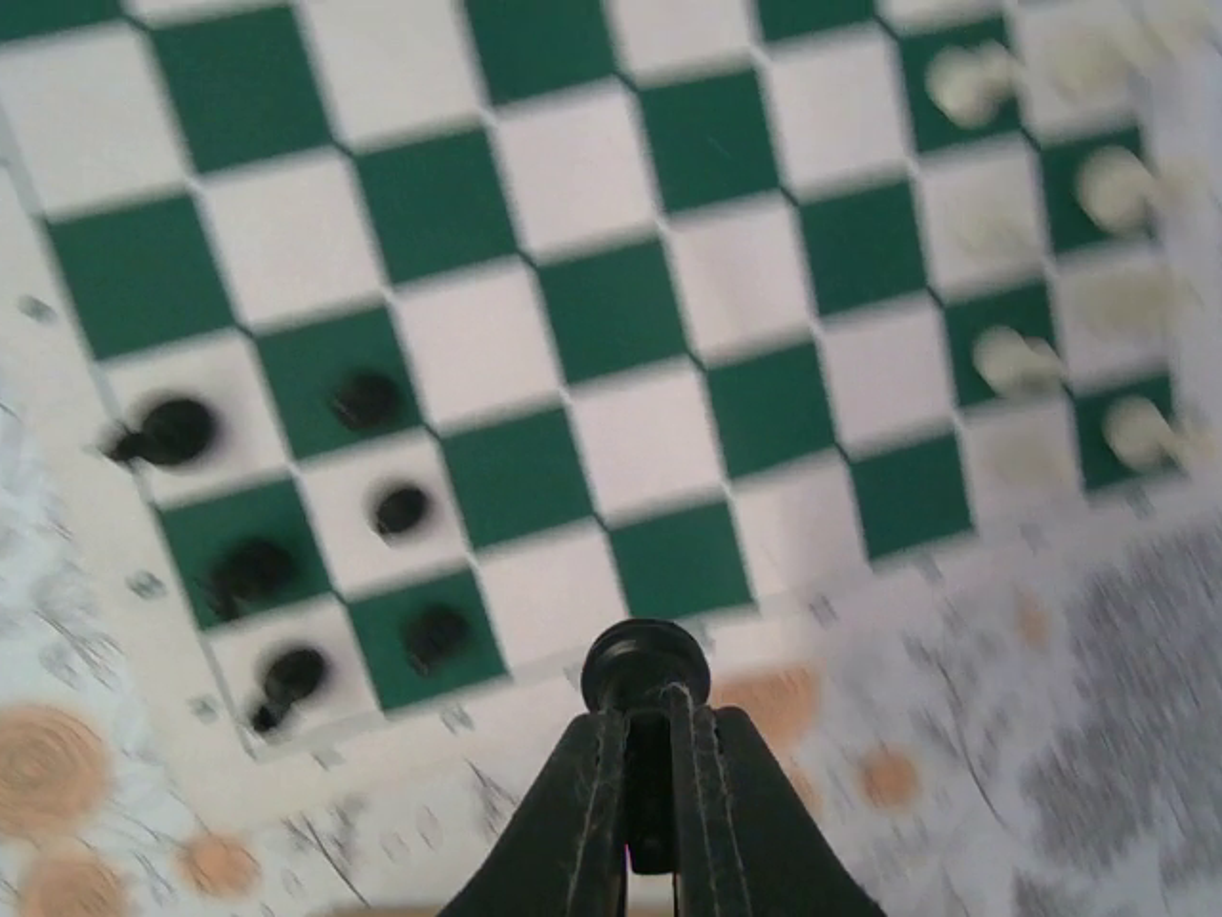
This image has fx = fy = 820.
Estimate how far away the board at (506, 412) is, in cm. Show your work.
Actual size ~ 33.2 cm
Edges: (25, 412), (1188, 412)
Size in the image = 1188 - 25 = 1163 px
Depth = focal length * actual size / size in the image = 820 * 33.2 / 1163 = 23.4 cm
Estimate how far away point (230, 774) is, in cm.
22.7
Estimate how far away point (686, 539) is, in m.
0.237
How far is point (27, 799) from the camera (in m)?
0.219
